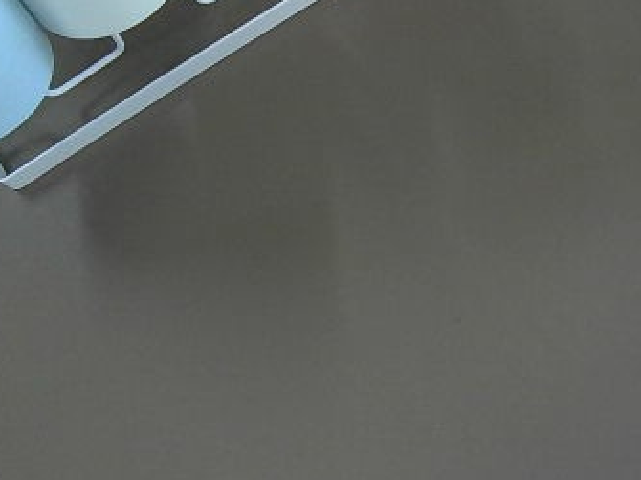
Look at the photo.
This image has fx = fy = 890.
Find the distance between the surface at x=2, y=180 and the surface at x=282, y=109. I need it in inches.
5 inches.
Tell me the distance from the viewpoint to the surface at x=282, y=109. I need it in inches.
17 inches.
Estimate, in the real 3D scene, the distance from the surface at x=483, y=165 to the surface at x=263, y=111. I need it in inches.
4 inches.
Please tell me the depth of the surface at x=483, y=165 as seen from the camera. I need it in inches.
16 inches.
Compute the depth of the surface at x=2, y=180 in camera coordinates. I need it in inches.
18 inches.
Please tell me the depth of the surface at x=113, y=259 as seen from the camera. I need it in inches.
17 inches.
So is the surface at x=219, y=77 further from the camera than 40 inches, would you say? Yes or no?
No.
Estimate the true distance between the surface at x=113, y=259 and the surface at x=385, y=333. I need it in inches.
5 inches.
